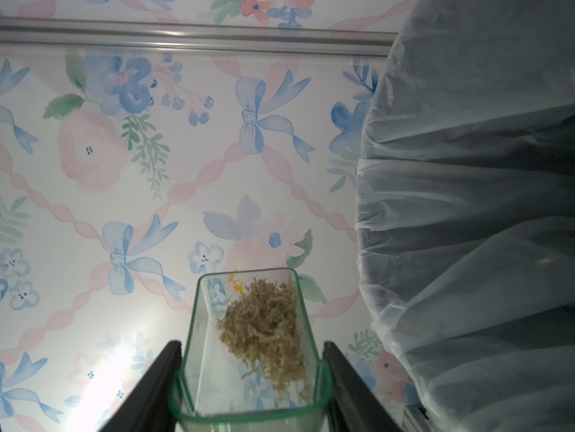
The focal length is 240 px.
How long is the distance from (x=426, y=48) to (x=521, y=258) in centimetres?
15.3

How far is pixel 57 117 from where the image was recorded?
1.382ft

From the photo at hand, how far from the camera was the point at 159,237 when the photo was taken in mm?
468

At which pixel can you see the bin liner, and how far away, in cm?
(487, 225), 21.9 cm

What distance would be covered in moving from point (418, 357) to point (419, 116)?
16.6 cm

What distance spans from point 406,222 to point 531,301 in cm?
8.6

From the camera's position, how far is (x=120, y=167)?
447 mm

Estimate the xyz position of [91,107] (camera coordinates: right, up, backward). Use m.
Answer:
(-0.388, 0.200, -0.432)

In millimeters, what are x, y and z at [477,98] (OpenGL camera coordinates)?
(135, 79, -193)

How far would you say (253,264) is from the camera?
0.508 metres

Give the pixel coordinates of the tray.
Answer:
(210, 337)

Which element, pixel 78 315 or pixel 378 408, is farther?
pixel 78 315

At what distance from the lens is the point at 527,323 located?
18.0 cm

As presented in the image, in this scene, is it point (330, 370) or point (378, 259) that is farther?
point (378, 259)

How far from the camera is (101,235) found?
0.447 m

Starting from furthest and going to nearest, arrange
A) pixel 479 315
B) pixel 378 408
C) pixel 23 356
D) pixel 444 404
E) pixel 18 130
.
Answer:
1. pixel 23 356
2. pixel 18 130
3. pixel 479 315
4. pixel 444 404
5. pixel 378 408

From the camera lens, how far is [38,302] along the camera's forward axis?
435 mm

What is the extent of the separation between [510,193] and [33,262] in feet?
2.395

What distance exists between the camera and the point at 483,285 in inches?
7.35
